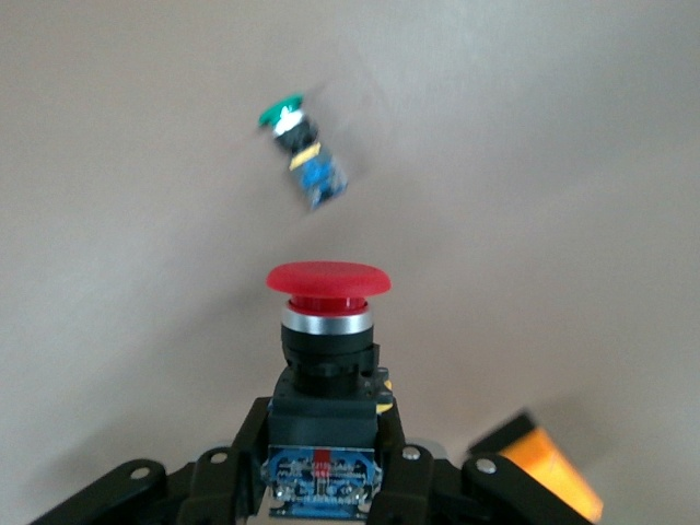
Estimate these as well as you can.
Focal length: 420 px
is the camera less than 0.7 m away from the surface at (646, 446)
Reply YES or NO.
Answer: YES
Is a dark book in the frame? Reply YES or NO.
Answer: NO
At which pixel can you see a red button, and how far away, in meters? It may not be in the frame, in which case answer null.
Answer: (328, 327), 0.130 m
Let me know the depth of the surface at (651, 94). Give it in meters. Leave out the unit.
Answer: 0.324
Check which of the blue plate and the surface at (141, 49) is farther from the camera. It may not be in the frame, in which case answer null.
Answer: null
